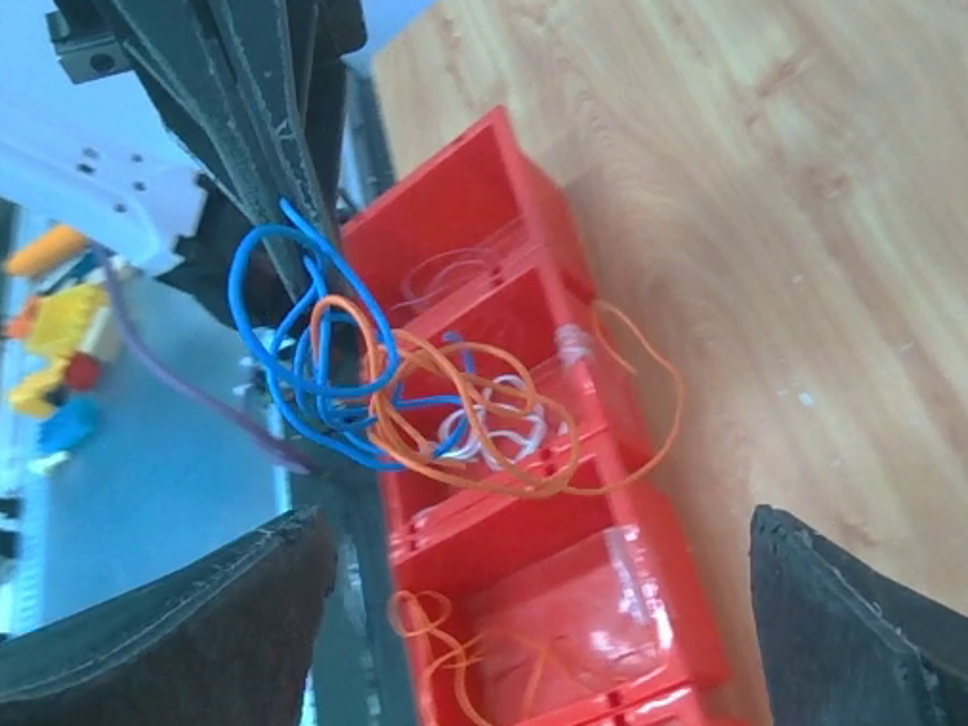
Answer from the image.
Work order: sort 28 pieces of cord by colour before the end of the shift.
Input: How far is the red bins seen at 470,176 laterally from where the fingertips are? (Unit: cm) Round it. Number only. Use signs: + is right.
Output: -6
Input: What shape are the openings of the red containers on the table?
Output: Roughly rectangular
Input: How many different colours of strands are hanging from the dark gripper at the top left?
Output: There are two colours, blue and orange.
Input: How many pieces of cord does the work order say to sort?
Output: The work order says to sort 28 pieces of cord.
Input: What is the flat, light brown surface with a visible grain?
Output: A wooden tabletop
